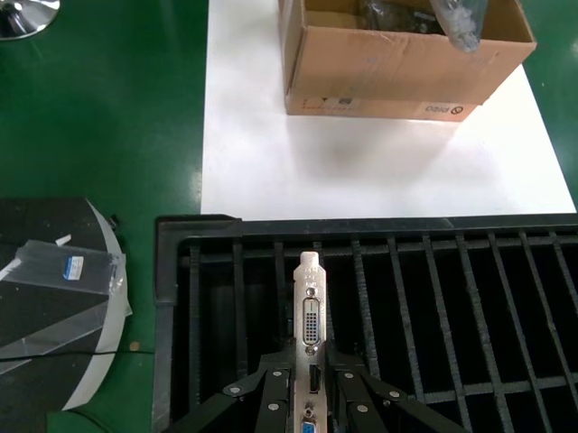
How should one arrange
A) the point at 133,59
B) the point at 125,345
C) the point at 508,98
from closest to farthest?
the point at 508,98 < the point at 125,345 < the point at 133,59

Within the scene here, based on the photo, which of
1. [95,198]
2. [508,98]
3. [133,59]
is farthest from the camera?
[133,59]

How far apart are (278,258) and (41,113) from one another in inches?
49.33

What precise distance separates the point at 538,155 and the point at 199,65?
118.9cm

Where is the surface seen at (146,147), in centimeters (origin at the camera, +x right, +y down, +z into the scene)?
(-49.0, -24.3, 119.9)

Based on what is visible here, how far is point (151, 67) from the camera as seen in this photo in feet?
4.331

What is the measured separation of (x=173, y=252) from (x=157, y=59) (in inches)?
50.43

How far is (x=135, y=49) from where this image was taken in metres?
1.339

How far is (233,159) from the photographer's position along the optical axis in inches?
20.18

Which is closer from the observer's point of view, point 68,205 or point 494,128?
point 494,128

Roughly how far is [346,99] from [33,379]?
0.849 meters

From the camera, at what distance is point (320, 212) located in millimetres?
501

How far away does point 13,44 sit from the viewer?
1.268m

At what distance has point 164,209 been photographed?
3.702 ft

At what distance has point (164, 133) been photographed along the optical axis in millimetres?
1228

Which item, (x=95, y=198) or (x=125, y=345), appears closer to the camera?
(x=125, y=345)

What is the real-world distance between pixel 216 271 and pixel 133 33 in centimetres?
138.7

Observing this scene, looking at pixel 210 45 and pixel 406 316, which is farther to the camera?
pixel 210 45

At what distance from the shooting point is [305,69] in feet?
1.521

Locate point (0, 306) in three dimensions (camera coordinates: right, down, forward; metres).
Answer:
(-0.648, 0.195, 0.781)

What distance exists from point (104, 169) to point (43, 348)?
1.938 feet

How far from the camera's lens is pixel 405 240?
0.368 meters

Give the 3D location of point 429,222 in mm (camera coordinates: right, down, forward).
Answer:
(138, 3, 351)
